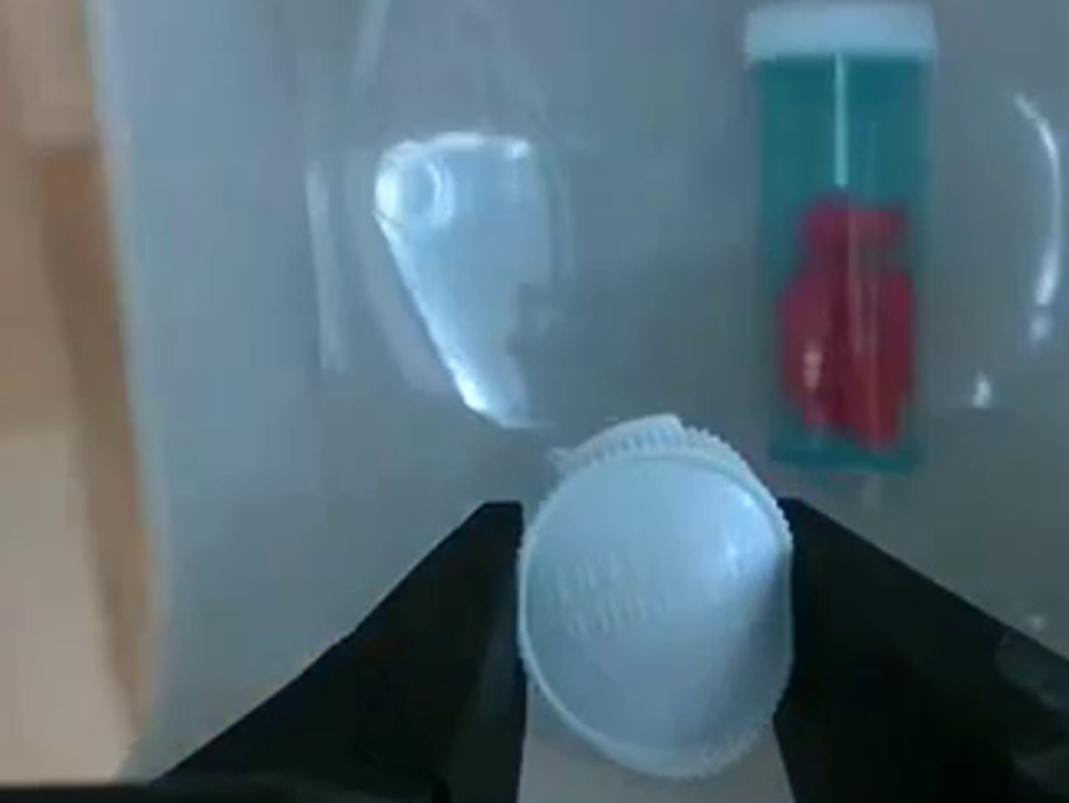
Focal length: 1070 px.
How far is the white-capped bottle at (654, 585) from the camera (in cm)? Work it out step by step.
True size ~ 3.1 cm
Endpoints: (654, 416), (654, 775)
Apparent size = 775 - 416 = 359 px
Distance = focal length * true size / apparent size = 1070 * 3.1 / 359 = 9.2 cm
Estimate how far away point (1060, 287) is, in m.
0.157
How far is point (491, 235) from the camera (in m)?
0.165
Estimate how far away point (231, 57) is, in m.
0.140
